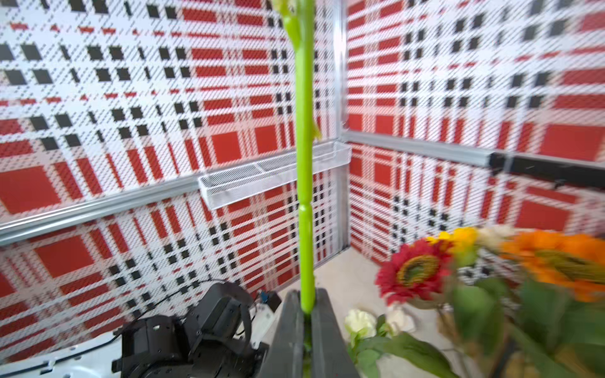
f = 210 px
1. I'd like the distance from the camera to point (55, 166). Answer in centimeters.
Somewhere near 38.7 centimeters.
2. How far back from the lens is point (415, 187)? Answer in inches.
Looks like 24.0 inches.
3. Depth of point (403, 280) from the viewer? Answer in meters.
Its depth is about 0.216 meters.
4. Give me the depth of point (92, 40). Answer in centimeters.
36.7 centimeters or so.
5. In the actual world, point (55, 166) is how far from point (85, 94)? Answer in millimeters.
135 millimeters
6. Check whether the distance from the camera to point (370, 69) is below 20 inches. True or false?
False.
